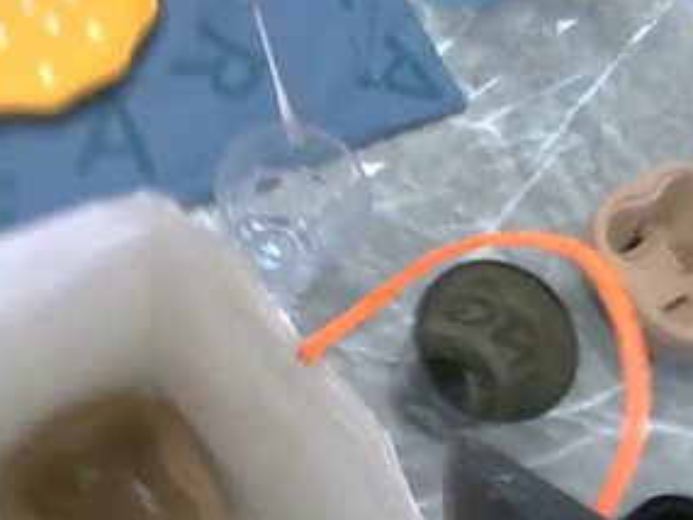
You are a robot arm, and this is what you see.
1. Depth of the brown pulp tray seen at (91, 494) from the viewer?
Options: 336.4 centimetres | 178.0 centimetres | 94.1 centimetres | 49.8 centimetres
49.8 centimetres
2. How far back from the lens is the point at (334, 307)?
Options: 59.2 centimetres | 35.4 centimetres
59.2 centimetres
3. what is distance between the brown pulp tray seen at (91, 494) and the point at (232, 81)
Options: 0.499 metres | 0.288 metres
0.288 metres
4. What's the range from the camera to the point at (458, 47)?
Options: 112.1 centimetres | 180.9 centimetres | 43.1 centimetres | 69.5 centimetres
69.5 centimetres
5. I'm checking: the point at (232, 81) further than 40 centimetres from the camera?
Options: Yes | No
Yes
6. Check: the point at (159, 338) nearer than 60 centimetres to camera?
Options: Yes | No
Yes
